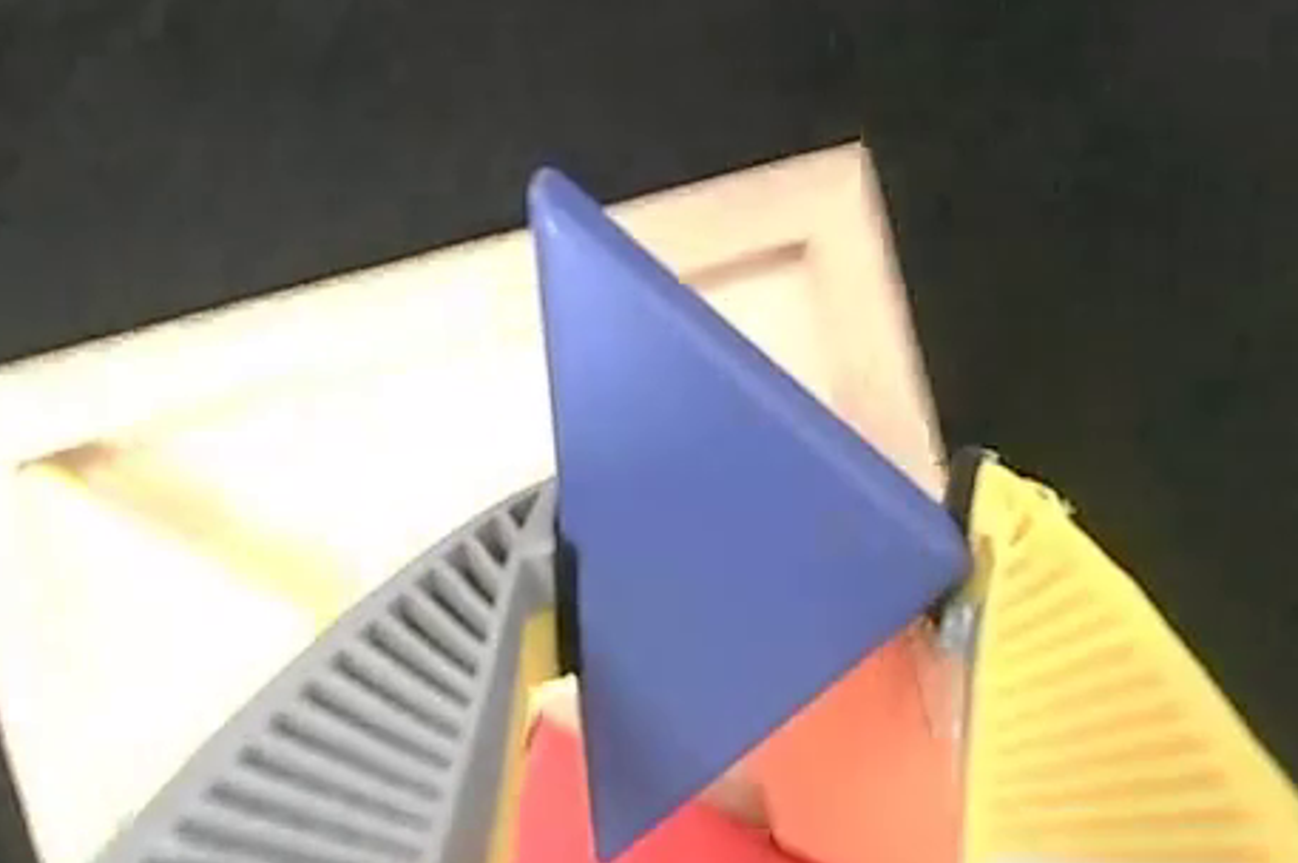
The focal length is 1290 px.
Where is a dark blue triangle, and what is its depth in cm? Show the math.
Position in the image: (754, 543)
Endpoints: (560, 516), (904, 479)
Size in the image = sqrt((904 - 560)^2 + (516 - 479)^2) = 346 px
Real size ≈ 3.1 cm
Distance from the camera = focal length * real size / size in the image = 1290 * 3.1 / 346 = 11.6 cm
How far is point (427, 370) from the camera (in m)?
0.168
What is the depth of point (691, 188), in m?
0.174
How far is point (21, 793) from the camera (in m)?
0.156
